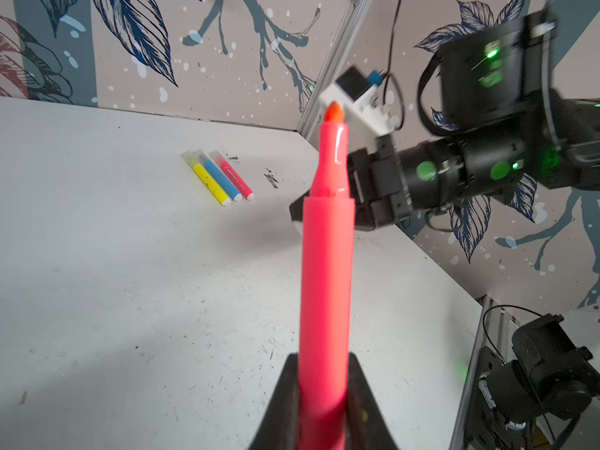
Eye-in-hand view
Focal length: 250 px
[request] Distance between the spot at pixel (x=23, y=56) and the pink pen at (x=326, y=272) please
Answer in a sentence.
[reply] The straight-line distance between the spot at pixel (x=23, y=56) and the pink pen at (x=326, y=272) is 606 millimetres.
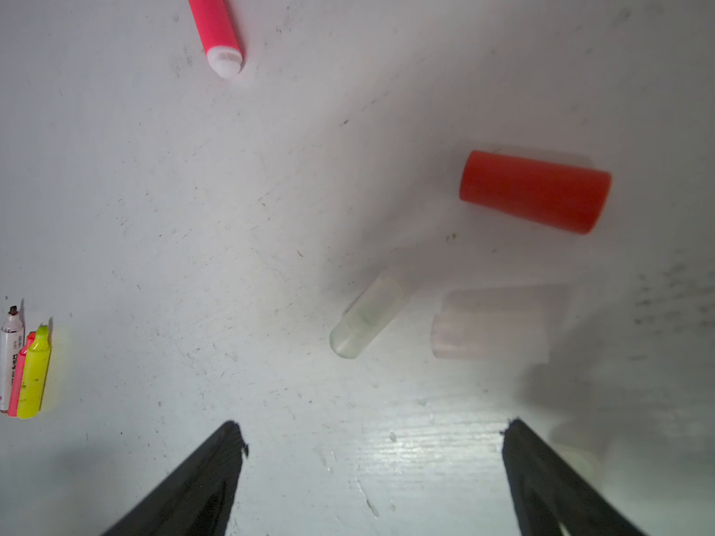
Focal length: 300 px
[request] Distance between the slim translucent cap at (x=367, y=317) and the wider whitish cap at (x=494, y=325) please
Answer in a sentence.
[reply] The straight-line distance between the slim translucent cap at (x=367, y=317) and the wider whitish cap at (x=494, y=325) is 51 millimetres.
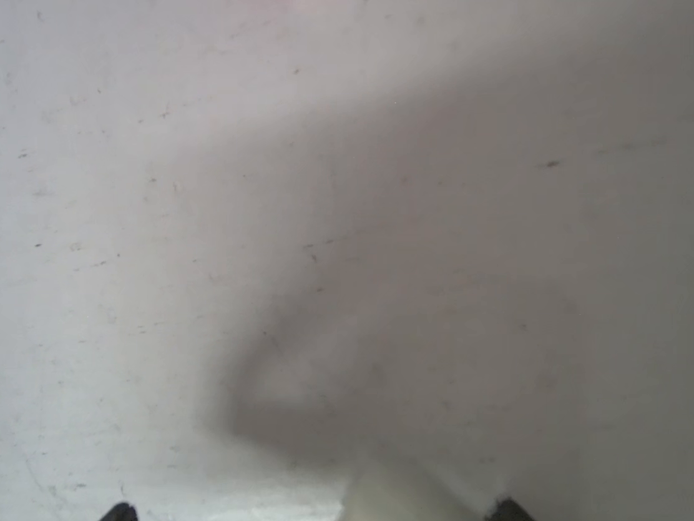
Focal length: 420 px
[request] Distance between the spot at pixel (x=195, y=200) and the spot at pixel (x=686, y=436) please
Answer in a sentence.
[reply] The straight-line distance between the spot at pixel (x=195, y=200) and the spot at pixel (x=686, y=436) is 123 millimetres.
